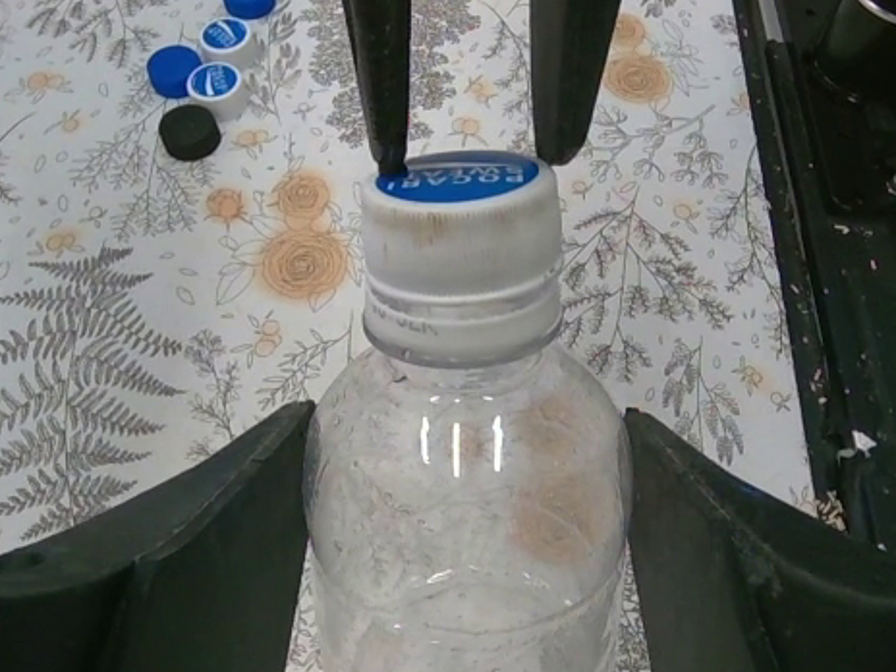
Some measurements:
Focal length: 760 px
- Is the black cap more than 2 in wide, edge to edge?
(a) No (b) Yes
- (a) No
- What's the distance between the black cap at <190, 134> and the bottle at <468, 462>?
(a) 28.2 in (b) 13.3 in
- (b) 13.3 in
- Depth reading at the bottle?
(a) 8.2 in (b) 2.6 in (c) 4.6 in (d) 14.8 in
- (c) 4.6 in
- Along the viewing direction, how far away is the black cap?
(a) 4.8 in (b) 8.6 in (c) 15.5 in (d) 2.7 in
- (c) 15.5 in
